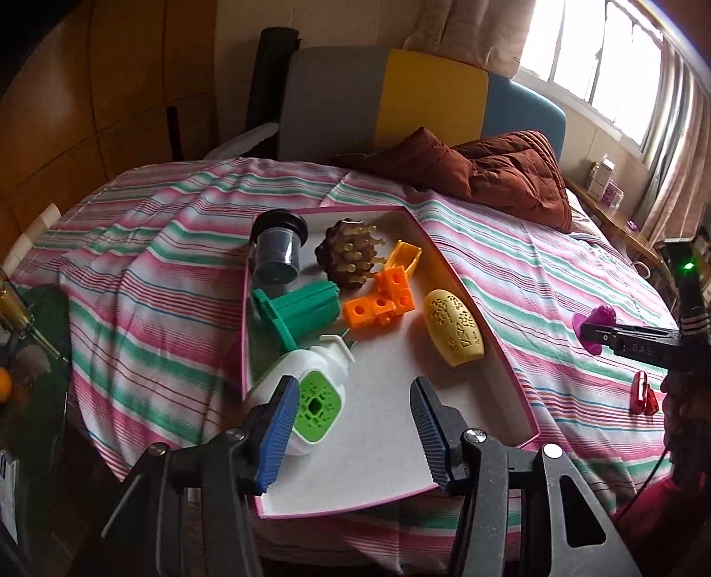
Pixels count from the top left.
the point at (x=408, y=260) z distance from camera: 0.260 m
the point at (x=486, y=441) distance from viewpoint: 0.070 m
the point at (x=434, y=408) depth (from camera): 0.090 m
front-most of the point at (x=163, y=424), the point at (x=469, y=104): The point at (x=163, y=424)
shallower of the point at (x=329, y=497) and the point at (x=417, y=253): The point at (x=329, y=497)
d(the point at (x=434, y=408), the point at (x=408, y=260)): 0.191 m
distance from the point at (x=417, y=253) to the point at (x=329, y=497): 0.220 m
